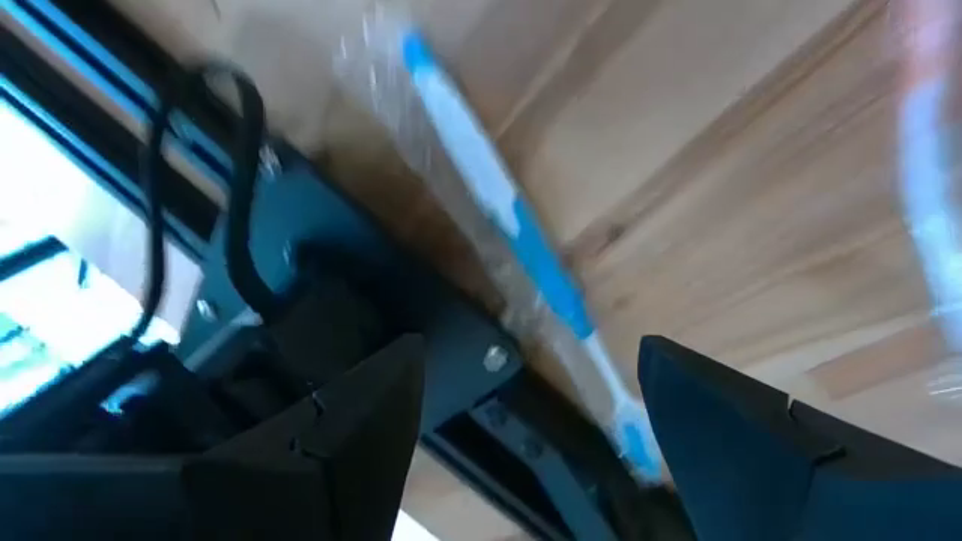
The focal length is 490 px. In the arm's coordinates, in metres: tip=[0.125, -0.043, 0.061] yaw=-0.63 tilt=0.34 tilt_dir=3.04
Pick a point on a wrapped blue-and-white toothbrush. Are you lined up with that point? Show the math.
Wrapped blue-and-white toothbrush: pixel (511, 226)
Spot straight below the gripper: (572, 240)
Error right in the image ≈ -0.020 m
Error up in the image ≈ 0.004 m
Image right, in the arm's axes = (cos(yaw), sin(yaw)) = (cos(-0.63), sin(-0.63)) = (0.808, -0.589)
Image up, in the arm's axes = (-sin(yaw), cos(yaw)) = (0.589, 0.808)
Move = error right * image right + error up * image up = -0.020 * (0.808, -0.589) + 0.004 * (0.589, 0.808) = (-0.014, 0.015) m
New position = tip + move = (0.125, -0.043) + (-0.014, 0.015) = (0.111, -0.028) m
Distance to move = sqrt((-0.014)^2 + 0.015^2) = 0.021 m
Lined up (within 0.02 m)? 0.021 >= 0.02, so no
